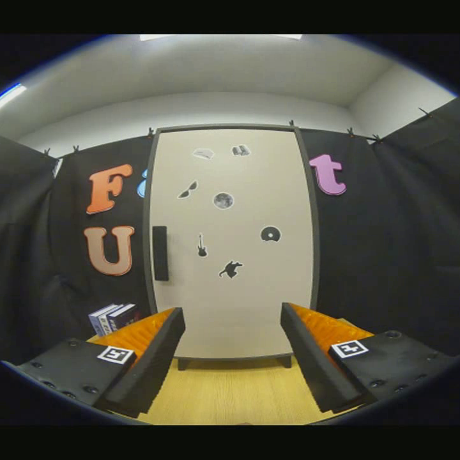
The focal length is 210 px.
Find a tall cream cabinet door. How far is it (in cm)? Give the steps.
Position in the image: (230, 243)
Edges: (166, 243), (314, 243)
Span in pixels = 314 − 166 = 148 px
Real span ≈ 35.7 cm
Distance from the camera = focal length × real span / span in pixels = 210 × 35.7 / 148 = 50.7 cm
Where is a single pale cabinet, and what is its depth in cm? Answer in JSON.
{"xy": [230, 300], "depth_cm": 48.1}
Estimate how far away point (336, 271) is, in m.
1.04
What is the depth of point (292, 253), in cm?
47.9
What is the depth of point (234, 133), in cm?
48.8
